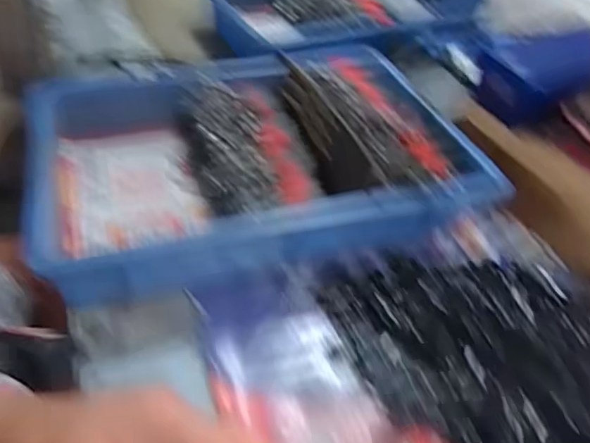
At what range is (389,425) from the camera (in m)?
0.39

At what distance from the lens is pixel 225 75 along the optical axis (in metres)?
0.62

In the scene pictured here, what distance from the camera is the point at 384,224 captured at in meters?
0.47

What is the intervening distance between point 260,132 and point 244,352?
0.24 meters

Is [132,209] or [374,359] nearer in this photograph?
[374,359]

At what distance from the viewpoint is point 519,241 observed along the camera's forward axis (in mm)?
552

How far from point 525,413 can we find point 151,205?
39.6 cm

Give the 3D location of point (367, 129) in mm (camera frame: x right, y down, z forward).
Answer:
(73, -95, 528)

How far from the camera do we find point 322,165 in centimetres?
55.9

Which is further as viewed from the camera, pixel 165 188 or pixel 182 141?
pixel 182 141

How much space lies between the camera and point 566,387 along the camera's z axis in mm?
381

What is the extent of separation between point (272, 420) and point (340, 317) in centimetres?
11.4

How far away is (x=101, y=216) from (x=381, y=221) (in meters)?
0.29

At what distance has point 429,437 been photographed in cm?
38.6

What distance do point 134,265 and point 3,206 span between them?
1171mm

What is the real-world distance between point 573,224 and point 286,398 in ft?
1.09

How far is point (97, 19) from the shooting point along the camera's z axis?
0.92m

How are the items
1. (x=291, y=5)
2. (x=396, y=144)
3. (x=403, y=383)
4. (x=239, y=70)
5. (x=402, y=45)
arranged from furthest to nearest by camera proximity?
(x=291, y=5) → (x=402, y=45) → (x=239, y=70) → (x=396, y=144) → (x=403, y=383)

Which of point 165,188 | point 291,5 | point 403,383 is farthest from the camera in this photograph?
point 291,5

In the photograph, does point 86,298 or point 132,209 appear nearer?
point 86,298

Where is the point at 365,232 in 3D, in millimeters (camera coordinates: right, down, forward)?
(64, 10, 479)

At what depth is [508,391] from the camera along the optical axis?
0.39 meters

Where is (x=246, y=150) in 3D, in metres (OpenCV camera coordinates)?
(-0.052, -0.074, 0.527)
